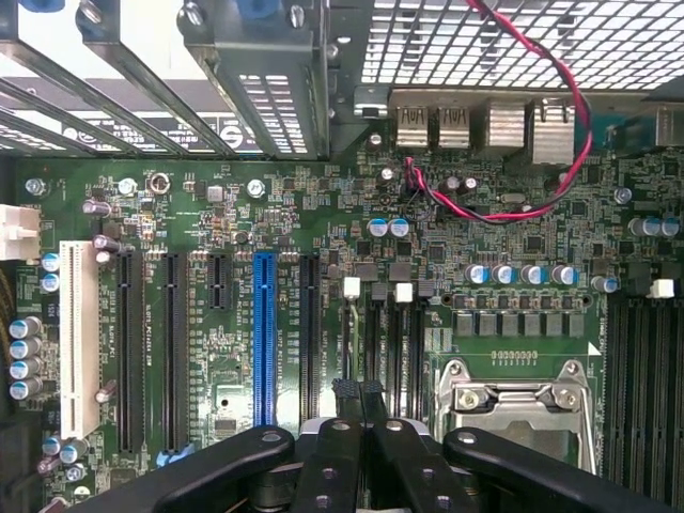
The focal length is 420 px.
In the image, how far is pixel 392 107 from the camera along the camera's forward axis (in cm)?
17.3

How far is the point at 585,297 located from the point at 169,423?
20.0 centimetres

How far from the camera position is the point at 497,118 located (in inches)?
6.48

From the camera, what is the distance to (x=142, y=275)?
190mm

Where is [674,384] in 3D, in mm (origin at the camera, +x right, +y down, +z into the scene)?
(157, 58, 196)

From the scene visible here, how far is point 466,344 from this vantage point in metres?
0.20

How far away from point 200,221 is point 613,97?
0.584 ft

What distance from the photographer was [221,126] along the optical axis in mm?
144

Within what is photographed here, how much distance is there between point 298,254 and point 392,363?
0.216ft

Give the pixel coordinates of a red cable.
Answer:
(587,146)

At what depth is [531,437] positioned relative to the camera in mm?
193

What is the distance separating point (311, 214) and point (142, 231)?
77 millimetres

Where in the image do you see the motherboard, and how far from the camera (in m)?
(322, 214), 0.192 m

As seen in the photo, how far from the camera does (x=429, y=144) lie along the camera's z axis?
188 millimetres

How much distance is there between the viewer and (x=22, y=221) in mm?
177

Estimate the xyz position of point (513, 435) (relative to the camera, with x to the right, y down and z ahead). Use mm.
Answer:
(79, 80, 192)

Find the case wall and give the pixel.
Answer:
[481,44]
